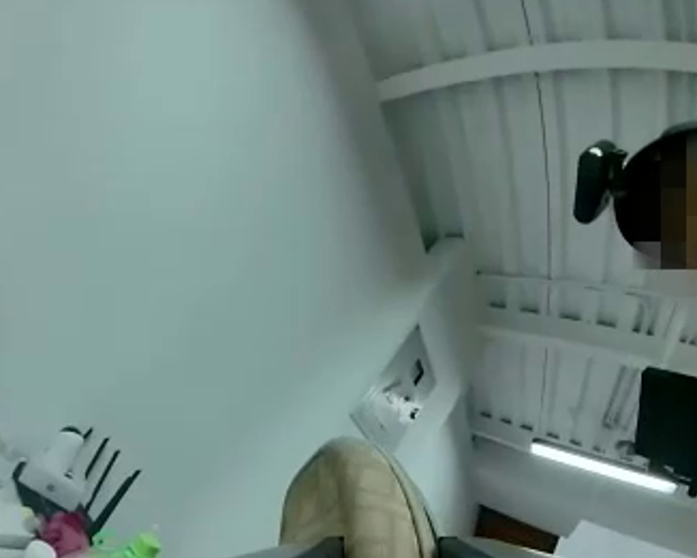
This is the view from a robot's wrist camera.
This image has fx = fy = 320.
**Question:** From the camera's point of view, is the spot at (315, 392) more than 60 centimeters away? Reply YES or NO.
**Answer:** YES

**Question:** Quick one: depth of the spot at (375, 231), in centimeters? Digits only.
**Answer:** 164

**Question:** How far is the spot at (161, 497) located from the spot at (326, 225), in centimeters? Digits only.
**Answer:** 120

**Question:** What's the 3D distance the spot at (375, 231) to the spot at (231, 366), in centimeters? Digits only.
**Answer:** 93

